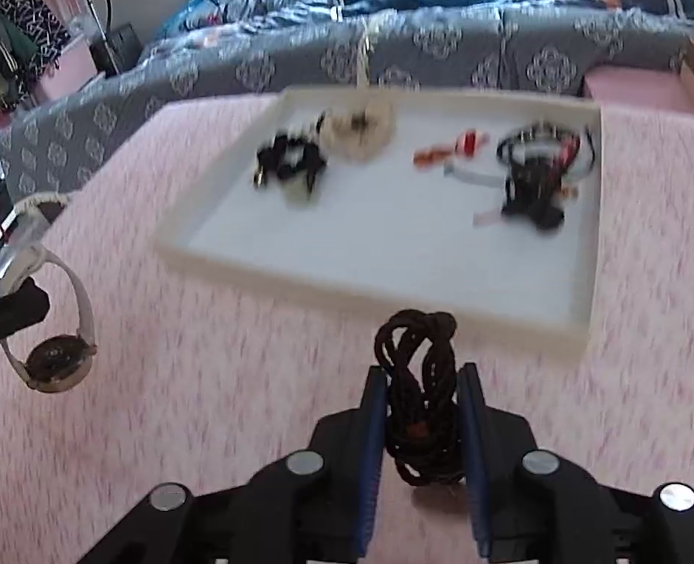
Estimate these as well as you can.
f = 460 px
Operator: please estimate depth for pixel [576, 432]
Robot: 21.1 centimetres
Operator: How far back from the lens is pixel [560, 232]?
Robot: 29.7 centimetres
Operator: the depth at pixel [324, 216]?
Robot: 36.6 centimetres
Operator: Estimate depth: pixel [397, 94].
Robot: 41.6 centimetres
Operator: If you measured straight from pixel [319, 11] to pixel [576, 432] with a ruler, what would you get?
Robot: 144.2 centimetres
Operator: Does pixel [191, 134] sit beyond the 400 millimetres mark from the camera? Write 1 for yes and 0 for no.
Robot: 1
